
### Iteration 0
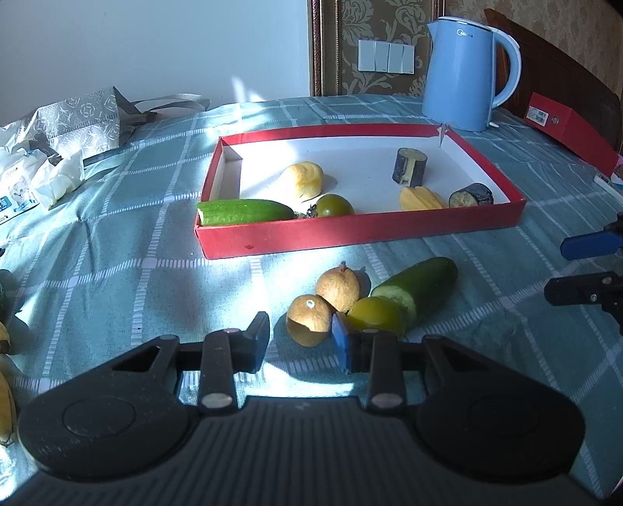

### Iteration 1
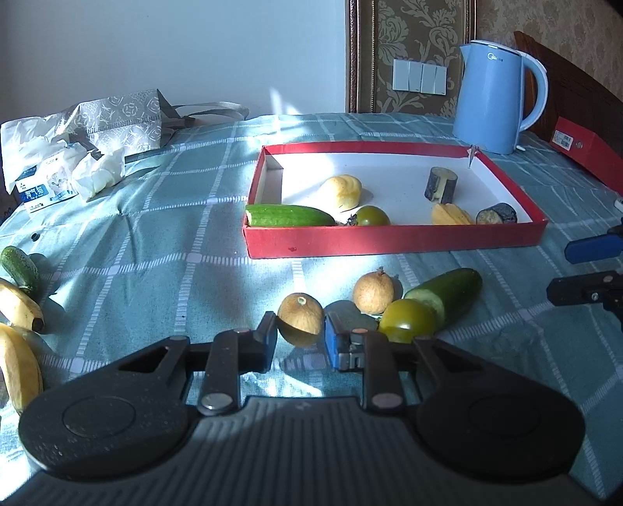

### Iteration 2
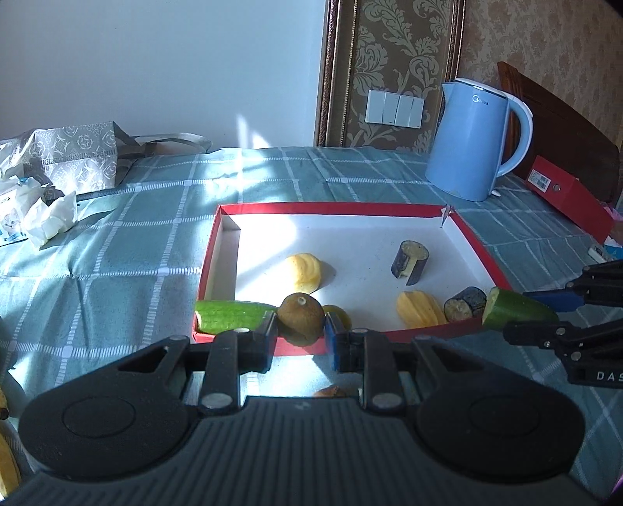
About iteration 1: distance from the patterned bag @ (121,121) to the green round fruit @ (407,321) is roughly 565 millimeters
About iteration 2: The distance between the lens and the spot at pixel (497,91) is 387 millimeters.
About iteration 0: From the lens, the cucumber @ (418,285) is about 164 millimeters away.
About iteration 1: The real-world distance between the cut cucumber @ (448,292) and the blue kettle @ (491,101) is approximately 497 millimeters.
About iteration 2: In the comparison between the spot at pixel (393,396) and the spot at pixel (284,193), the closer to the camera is the spot at pixel (393,396).
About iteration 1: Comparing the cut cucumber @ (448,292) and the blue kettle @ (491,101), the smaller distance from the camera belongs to the cut cucumber.
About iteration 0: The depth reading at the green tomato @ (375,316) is 148 millimeters.
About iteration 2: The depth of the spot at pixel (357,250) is 337 millimeters.
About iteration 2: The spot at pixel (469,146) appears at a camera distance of 463 millimeters.
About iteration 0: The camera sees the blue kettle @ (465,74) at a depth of 419 millimeters.
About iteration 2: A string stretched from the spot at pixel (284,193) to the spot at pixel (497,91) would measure 442 millimeters.
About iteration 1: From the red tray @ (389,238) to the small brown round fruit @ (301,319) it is 124 millimeters.
